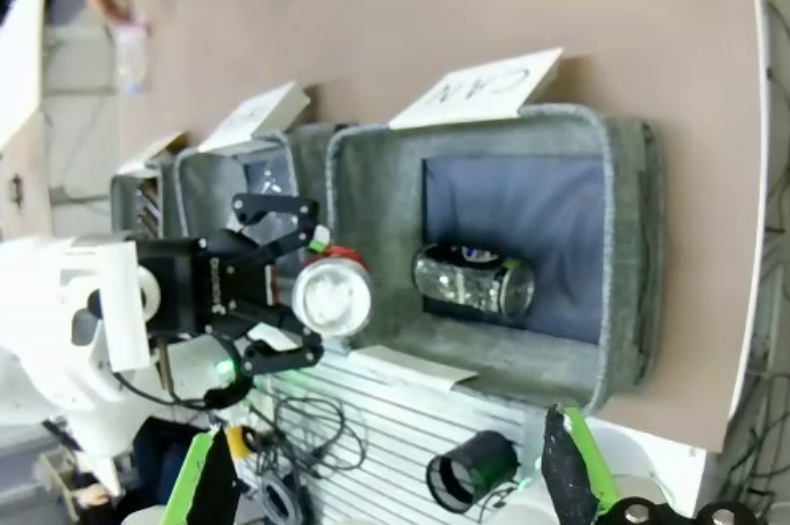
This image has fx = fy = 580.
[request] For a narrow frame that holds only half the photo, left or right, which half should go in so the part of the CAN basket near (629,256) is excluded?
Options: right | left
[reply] left
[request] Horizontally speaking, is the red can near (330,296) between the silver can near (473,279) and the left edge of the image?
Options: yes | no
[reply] yes
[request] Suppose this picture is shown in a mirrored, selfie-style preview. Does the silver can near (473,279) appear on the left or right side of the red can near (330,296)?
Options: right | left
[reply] left
